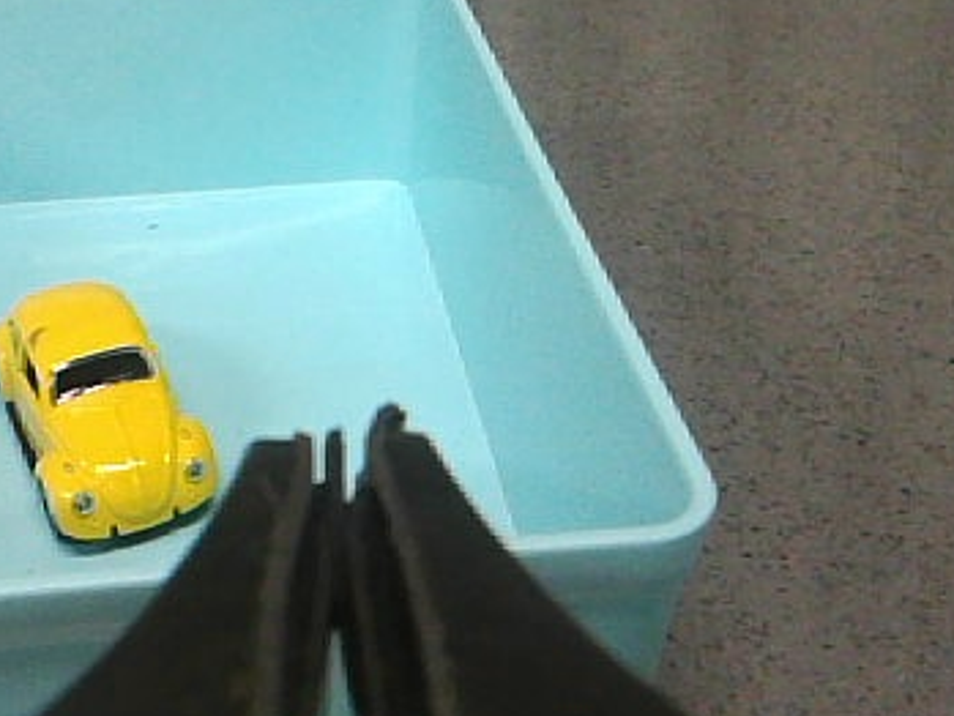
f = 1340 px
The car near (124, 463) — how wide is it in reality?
4.7 cm or so.
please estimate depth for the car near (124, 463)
36.4 cm from the camera.
